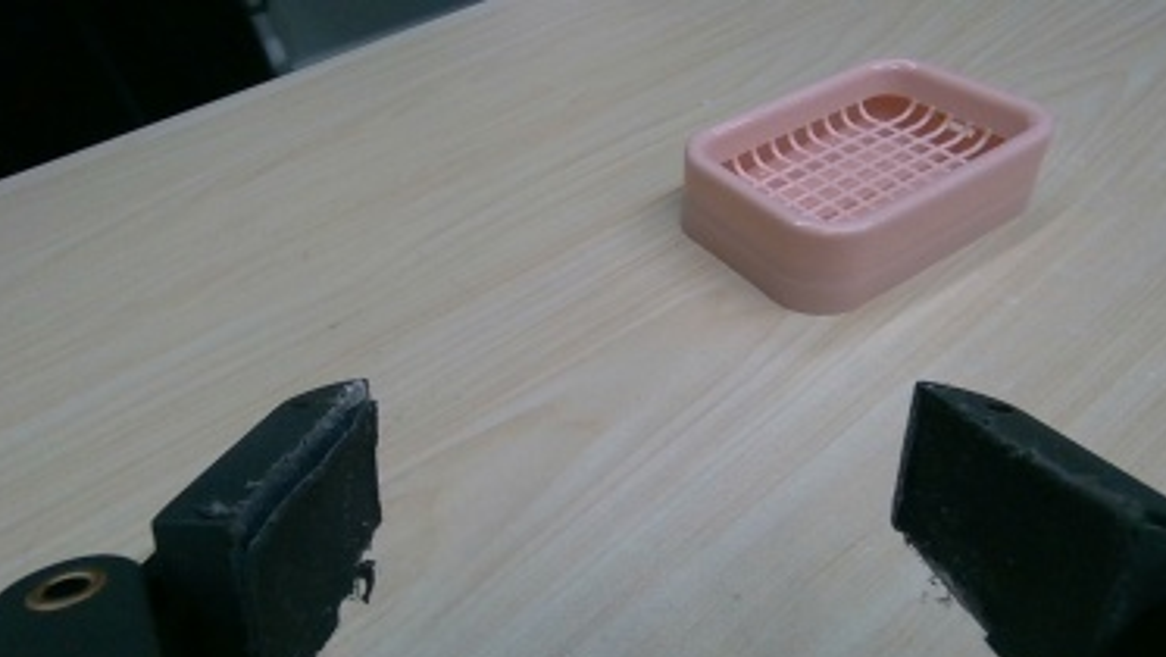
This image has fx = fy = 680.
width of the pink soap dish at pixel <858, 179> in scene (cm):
12.9
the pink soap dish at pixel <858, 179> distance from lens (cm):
26.4
